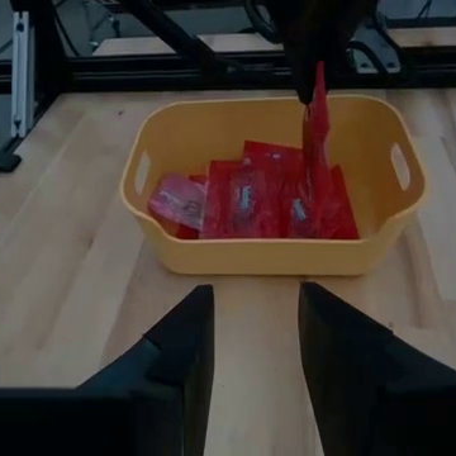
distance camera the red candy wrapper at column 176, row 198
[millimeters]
348 millimeters
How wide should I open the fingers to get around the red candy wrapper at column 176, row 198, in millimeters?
41 millimeters
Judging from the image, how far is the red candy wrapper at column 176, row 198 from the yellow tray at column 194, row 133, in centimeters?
6.9 centimeters
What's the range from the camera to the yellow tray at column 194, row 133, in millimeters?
377 millimeters
